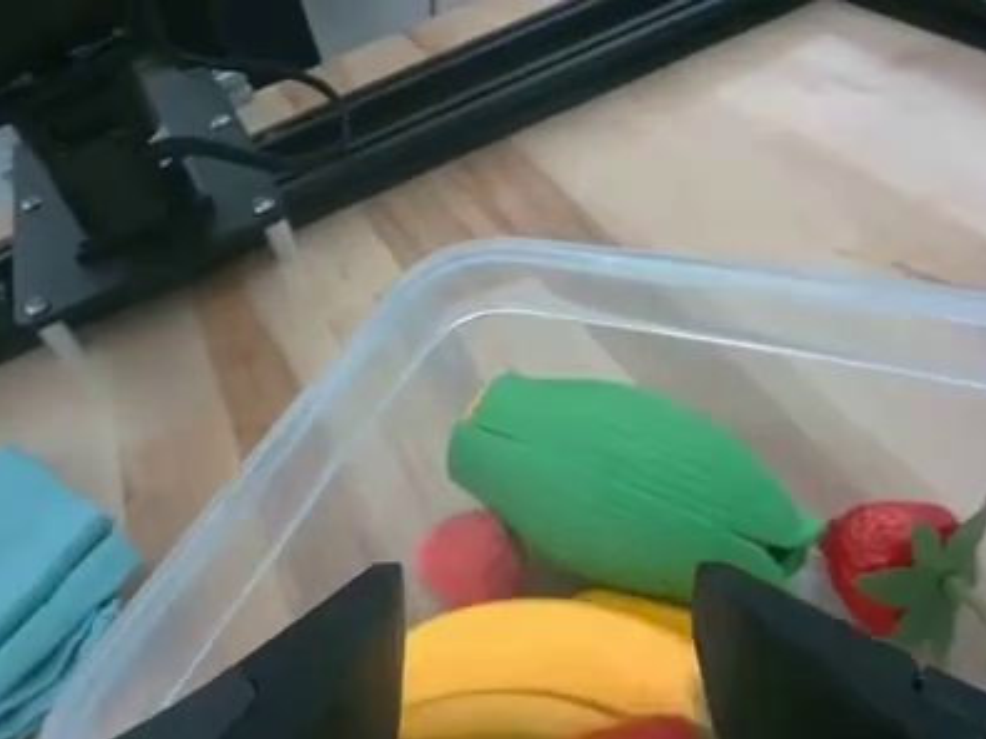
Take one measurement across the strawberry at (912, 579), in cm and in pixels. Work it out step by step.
Actual size ≈ 3.2 cm
Edges: (903, 503), (921, 647)
Size in the image = √((921 - 903)² + (647 - 503)²) = 145 px
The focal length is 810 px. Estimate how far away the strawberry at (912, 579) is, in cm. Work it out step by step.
Distance from the camera = focal length · actual size / size in the image = 810 · 3.2 / 145 = 17.9 cm
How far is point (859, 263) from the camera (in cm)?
28.3
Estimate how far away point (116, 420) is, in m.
0.321
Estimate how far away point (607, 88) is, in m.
0.406
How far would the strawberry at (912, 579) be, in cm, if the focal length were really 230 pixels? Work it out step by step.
Distance from the camera = focal length · actual size / size in the image = 230 · 3.2 / 145 = 5.1 cm
